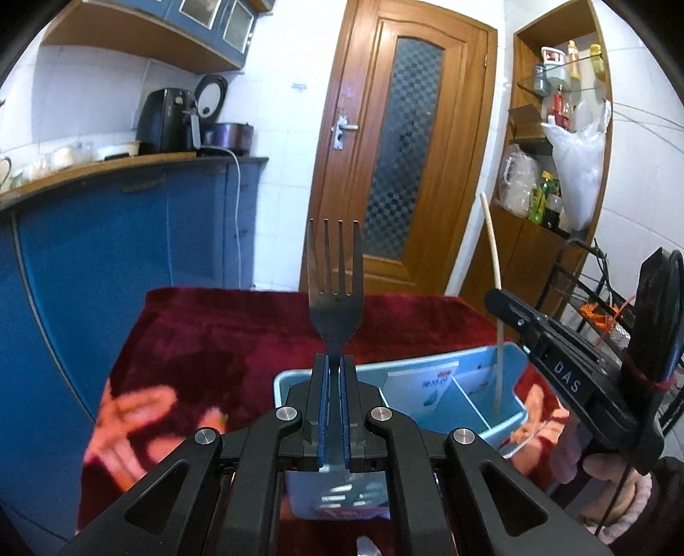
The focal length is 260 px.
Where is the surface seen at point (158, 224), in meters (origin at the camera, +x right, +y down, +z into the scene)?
(-0.489, -0.187, 0.592)

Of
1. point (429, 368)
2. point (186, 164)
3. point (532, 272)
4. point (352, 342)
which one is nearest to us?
point (429, 368)

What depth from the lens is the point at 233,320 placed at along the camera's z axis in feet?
1.075

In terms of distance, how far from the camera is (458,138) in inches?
43.01

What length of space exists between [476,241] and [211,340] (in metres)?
1.378

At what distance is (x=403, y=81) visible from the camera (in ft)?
3.220

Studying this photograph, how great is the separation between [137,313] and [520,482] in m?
0.785

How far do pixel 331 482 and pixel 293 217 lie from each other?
1400mm

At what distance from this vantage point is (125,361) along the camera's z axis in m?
0.220

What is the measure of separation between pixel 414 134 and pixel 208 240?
108.2 cm

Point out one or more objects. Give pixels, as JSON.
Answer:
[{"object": "organizer", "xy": [470, 400]}, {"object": "fork", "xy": [334, 294]}]

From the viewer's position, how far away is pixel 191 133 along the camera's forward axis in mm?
734

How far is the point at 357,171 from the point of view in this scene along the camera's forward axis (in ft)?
4.020

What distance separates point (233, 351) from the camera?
279 mm

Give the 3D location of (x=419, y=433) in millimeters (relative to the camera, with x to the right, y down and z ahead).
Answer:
(23, 39, 63)

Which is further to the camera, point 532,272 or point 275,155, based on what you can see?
point 275,155

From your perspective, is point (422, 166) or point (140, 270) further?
point (422, 166)

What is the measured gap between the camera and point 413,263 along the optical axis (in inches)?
56.46
